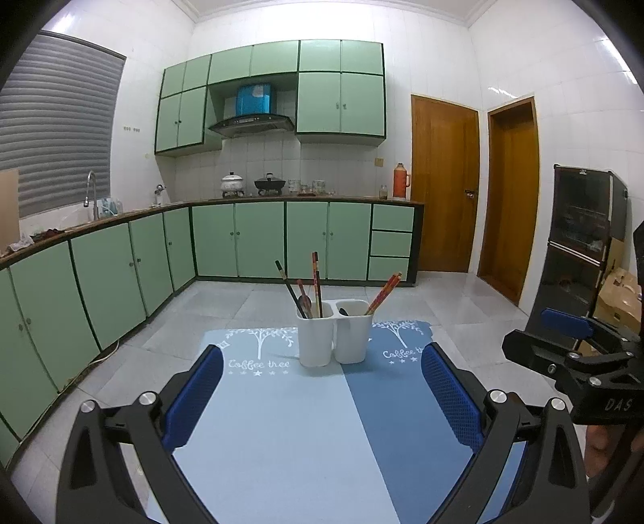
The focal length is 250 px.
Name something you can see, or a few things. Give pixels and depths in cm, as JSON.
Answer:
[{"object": "white twin holder", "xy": [334, 332], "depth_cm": 48.0}]

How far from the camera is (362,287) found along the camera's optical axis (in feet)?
7.180

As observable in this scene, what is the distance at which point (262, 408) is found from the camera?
37.4cm

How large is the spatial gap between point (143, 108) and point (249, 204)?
162.1cm

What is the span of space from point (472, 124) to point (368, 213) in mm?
1857

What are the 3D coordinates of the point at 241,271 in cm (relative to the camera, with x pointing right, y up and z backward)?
(-75.2, 2.2, -223.1)

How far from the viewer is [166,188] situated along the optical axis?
2.281 meters

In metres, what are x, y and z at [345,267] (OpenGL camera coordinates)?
(0.216, 0.053, -2.177)

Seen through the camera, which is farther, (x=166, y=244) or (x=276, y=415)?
(x=166, y=244)

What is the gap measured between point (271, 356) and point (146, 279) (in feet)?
4.824

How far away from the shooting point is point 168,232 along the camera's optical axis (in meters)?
1.722

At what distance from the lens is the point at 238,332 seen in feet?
1.942

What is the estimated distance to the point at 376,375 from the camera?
0.467 m

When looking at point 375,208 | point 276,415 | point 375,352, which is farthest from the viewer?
point 375,208

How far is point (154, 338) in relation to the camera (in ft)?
4.273

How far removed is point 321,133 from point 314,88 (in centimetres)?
45.5

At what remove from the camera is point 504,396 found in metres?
0.063

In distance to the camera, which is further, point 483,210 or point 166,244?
point 483,210
